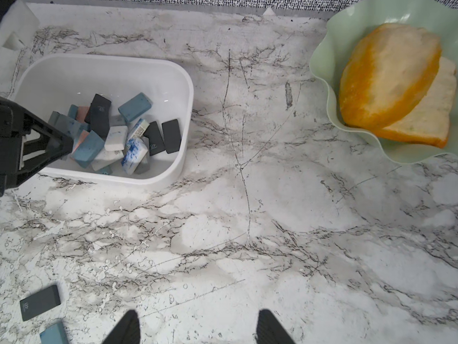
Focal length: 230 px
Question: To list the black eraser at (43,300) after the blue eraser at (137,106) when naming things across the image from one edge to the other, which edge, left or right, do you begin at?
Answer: Right.

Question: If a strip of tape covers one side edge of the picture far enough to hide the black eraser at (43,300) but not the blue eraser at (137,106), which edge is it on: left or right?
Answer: Left.

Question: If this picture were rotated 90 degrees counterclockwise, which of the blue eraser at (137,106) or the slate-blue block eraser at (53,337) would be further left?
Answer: The blue eraser.

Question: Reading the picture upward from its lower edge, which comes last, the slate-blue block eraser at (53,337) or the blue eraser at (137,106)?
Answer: The blue eraser.

